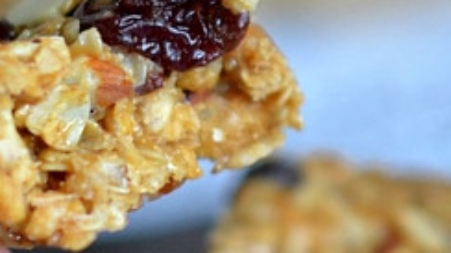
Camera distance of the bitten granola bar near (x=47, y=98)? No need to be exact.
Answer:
15 cm
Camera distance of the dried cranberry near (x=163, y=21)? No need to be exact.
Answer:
16 cm
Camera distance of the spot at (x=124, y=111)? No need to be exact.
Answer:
16 cm
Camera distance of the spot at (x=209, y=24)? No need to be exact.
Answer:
16 cm
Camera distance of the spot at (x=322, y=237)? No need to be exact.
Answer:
19 cm
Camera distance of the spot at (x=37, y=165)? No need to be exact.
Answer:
15 cm
